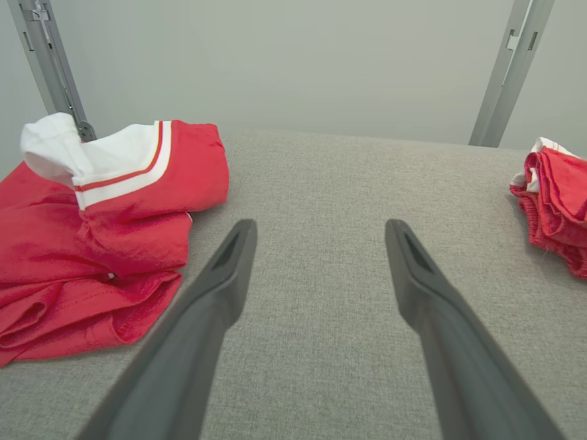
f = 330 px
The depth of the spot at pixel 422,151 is 42.5 centimeters.
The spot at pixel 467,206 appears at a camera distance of 31.1 centimeters.
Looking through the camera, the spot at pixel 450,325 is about 6.9 centimeters away.
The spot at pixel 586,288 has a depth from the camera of 23.1 centimeters.
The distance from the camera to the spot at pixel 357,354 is 20.0 centimeters.
